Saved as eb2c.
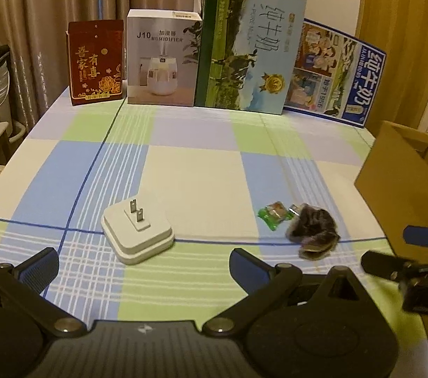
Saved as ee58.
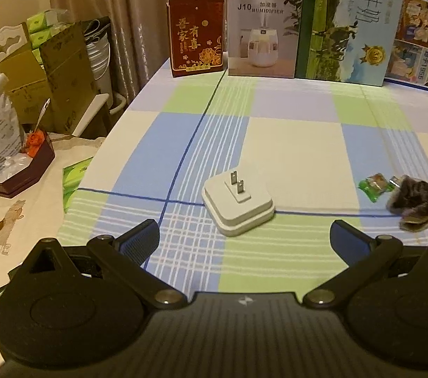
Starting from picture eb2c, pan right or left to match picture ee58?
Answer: Left
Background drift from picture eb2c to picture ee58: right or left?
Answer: Right
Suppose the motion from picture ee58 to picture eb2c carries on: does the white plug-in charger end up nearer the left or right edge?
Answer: Left
